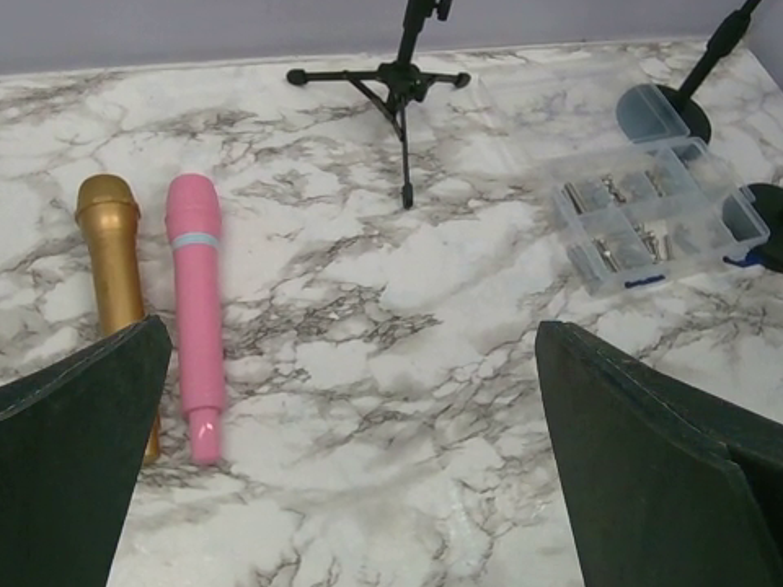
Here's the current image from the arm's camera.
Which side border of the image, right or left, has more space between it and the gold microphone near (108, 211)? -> Right.
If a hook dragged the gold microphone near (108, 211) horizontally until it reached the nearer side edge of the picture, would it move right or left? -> Left.
